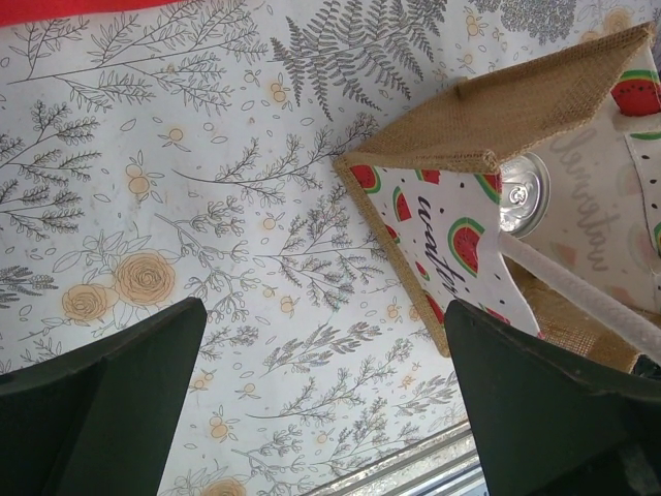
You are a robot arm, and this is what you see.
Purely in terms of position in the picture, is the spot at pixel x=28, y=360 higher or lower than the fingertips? lower
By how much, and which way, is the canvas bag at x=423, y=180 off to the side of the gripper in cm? right: 5.9 centimetres
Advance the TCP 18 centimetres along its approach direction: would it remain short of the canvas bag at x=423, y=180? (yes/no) no
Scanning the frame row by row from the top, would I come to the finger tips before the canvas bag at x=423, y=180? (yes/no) no
